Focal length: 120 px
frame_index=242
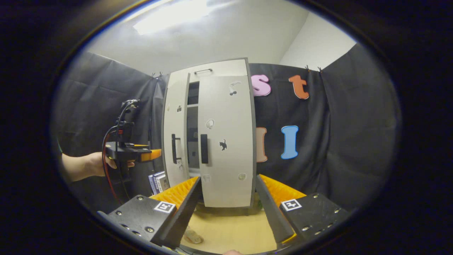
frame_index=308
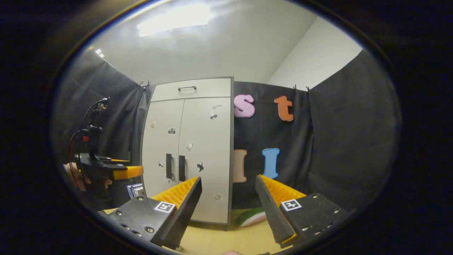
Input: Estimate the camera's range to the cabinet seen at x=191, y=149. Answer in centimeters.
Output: 52.4
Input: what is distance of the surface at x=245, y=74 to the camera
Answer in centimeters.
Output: 219.1
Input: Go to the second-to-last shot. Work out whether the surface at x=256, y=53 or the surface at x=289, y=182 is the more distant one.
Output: surface at x=256, y=53
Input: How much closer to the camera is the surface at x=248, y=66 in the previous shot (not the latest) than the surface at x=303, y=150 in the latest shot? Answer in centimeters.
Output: 27.9
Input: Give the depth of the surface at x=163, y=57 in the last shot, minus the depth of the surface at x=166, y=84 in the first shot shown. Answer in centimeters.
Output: 45.2
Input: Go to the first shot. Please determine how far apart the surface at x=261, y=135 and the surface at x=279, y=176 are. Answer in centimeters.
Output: 44.5
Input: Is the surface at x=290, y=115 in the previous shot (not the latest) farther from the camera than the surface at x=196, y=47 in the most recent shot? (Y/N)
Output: N
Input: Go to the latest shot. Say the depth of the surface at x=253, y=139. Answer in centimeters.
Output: 86.6
